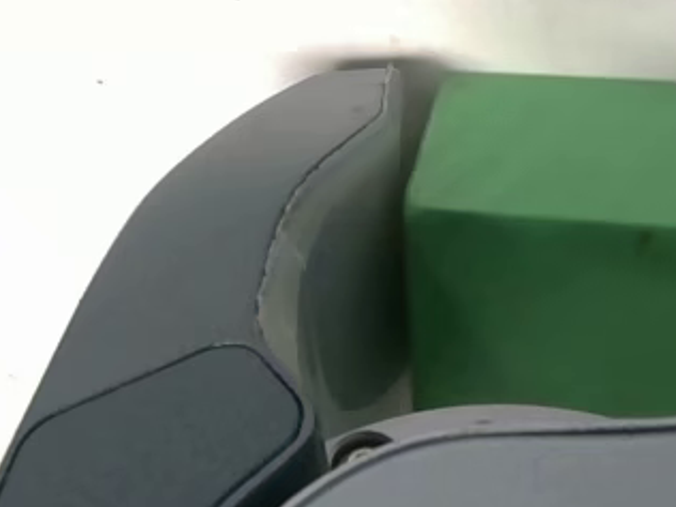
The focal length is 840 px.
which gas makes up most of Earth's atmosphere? Nitrogen.
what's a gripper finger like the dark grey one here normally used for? It's used to grasp and hold objects, usually by closing against another finger.
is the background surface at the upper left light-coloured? Yes, it's a bright white.
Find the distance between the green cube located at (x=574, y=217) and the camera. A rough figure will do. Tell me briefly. 10 cm, roughly.
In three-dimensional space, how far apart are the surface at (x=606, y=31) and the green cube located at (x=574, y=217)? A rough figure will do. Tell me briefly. Straight line: 4 cm.
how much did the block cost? Can't tell from a photo.
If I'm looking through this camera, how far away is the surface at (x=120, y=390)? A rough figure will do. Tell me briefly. 8 cm from the camera.
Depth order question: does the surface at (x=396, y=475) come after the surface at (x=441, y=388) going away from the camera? No.
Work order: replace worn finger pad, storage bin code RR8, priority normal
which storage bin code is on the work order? The storage bin code is RR8.
